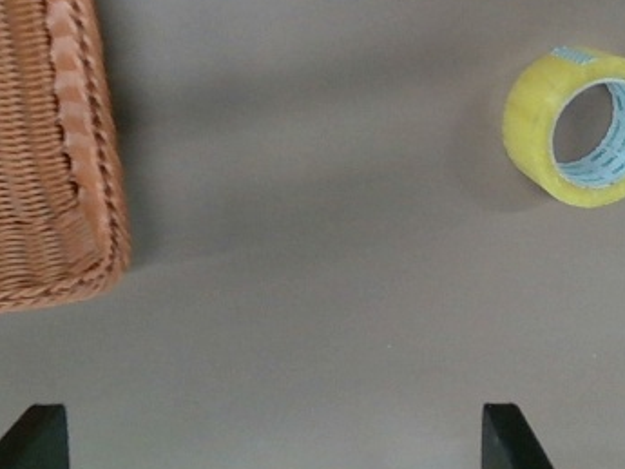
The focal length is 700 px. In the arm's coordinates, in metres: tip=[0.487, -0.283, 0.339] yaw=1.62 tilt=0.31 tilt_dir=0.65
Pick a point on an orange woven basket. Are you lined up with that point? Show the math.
Orange woven basket: at (82, 93)
Spot straight below the gripper: (216, 86)
Error right in the picture ≈ -0.077 m
Error up in the picture ≈ 0.015 m
Picture right, in the arm's axes = (cos(yaw), sin(yaw)) = (cos(1.62), sin(1.62)) = (-0.049, 0.999)
Picture up, in the arm's axes = (-sin(yaw), cos(yaw)) = (-0.999, -0.049)
Move = error right * picture right + error up * picture up = -0.077 * (-0.049, 0.999) + 0.015 * (-0.999, -0.049) = (-0.011, -0.078) m
Goal = tip + move = (0.487, -0.283) + (-0.011, -0.078) = (0.476, -0.361) m
Distance to move = sqrt((-0.011)^2 + (-0.078)^2) = 0.079 m
Lined up (within 0.02 m)? 0.079 >= 0.02, so no
